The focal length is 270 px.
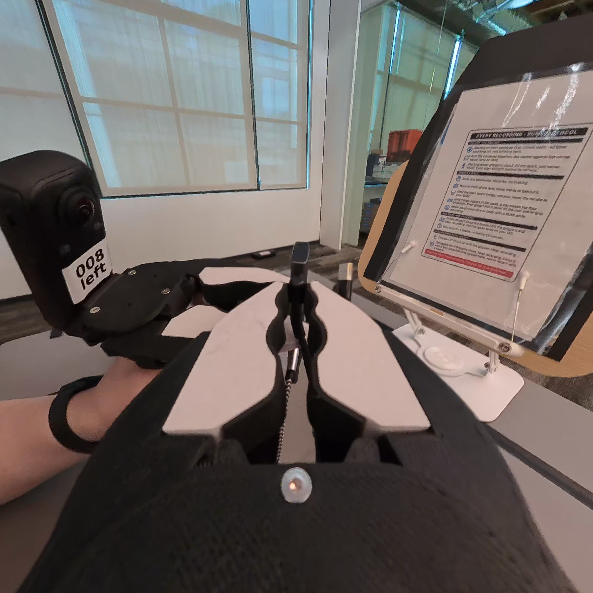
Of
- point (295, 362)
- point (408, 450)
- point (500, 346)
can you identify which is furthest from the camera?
point (500, 346)

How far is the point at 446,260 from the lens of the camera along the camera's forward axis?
0.385 meters

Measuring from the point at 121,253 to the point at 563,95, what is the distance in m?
2.951

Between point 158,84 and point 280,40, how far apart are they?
1367 mm

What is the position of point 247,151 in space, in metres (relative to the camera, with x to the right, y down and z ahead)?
(-0.527, -1.591, 2.953)

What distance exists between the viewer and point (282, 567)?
40 mm

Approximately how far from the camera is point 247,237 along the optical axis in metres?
3.210

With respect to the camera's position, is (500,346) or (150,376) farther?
(500,346)

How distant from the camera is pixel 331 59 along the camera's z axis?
2968 millimetres

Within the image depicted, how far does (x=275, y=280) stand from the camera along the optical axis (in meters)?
0.184

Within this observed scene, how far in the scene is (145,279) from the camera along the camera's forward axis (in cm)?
19.2

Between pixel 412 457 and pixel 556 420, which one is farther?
pixel 556 420

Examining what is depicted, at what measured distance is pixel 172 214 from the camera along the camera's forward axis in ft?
8.706

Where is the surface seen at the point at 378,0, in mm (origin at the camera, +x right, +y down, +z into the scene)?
(782, -2808, 2551)

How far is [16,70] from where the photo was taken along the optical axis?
1.855 meters

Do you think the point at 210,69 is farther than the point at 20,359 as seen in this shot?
Yes

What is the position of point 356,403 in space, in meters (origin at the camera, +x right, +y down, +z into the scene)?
(0.016, 0.028, 0.069)

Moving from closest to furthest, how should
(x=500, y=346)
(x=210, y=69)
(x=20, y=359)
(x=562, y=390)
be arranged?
(x=500, y=346) < (x=20, y=359) < (x=562, y=390) < (x=210, y=69)

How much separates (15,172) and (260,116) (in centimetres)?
337.2

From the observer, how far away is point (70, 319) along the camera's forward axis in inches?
6.79

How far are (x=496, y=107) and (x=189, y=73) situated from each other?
296.9 cm

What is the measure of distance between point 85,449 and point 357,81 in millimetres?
3953

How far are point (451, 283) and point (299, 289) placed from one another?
329mm
